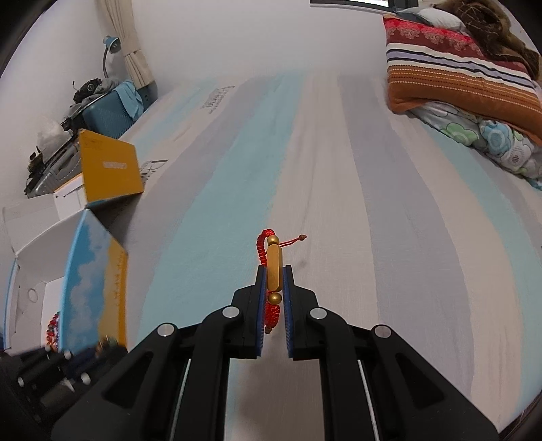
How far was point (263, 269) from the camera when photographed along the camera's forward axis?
11.6 centimetres

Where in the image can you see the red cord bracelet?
(272, 271)

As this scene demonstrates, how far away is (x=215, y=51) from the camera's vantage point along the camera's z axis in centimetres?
80.1

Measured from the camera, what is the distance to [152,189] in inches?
16.57

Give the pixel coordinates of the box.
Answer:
[37, 230]

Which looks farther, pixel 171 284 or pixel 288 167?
pixel 288 167

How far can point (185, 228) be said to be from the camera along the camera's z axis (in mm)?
324

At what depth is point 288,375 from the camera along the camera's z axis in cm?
17.5

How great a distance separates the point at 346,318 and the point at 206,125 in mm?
687

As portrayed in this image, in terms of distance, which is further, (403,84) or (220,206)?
(403,84)

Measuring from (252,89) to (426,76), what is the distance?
0.713 m

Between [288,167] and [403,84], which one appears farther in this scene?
[403,84]

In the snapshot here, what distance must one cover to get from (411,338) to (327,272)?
138 mm

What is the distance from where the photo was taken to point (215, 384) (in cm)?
4.3

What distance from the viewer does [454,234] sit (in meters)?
0.255

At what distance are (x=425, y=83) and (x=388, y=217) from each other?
0.544 metres

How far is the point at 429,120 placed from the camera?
526 mm

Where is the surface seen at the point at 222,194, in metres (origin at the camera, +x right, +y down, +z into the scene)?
(-0.100, -0.050, 0.373)

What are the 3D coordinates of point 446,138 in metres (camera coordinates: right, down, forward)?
(0.568, -0.276, 0.484)
